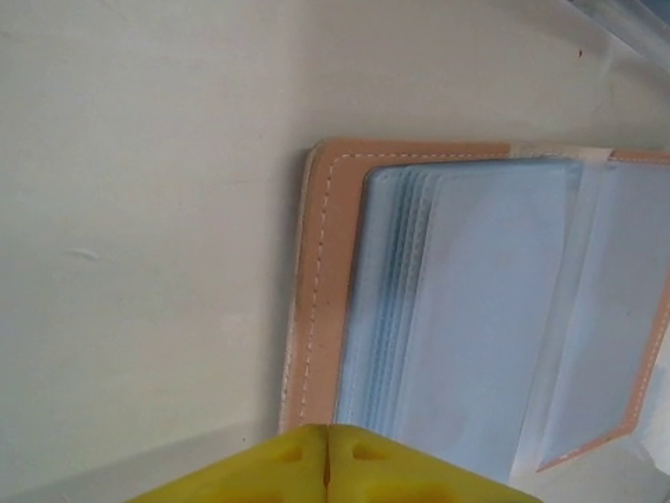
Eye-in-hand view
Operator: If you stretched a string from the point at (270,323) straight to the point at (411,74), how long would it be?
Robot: 55 millimeters
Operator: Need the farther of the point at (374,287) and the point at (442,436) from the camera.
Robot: the point at (442,436)
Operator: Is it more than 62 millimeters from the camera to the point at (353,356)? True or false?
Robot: true
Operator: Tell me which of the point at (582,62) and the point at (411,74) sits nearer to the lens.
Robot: the point at (411,74)
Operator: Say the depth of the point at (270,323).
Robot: 101 millimeters
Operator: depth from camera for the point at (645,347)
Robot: 193 millimeters
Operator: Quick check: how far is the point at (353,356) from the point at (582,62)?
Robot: 98 millimeters
